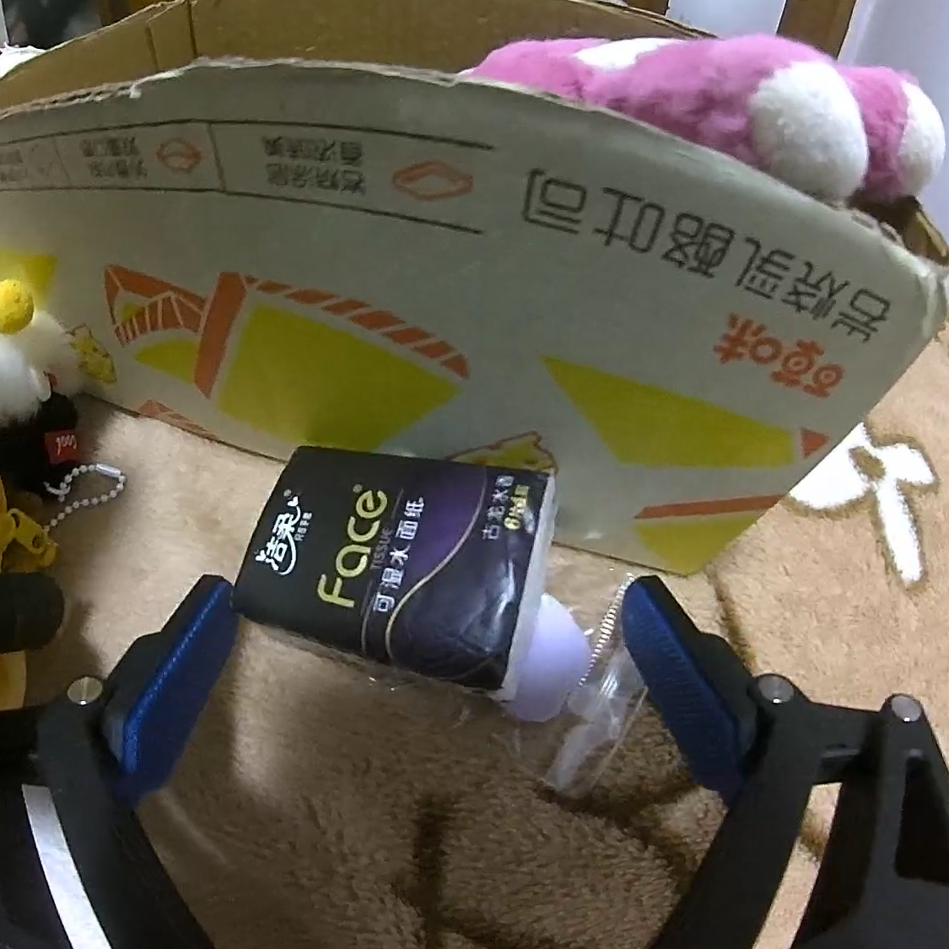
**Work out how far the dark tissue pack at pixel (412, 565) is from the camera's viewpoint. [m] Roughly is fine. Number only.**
0.10

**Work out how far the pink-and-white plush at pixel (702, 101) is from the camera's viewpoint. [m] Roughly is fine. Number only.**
0.05

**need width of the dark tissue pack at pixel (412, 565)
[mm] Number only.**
44

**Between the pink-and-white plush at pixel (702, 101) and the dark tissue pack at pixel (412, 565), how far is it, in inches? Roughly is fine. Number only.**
4

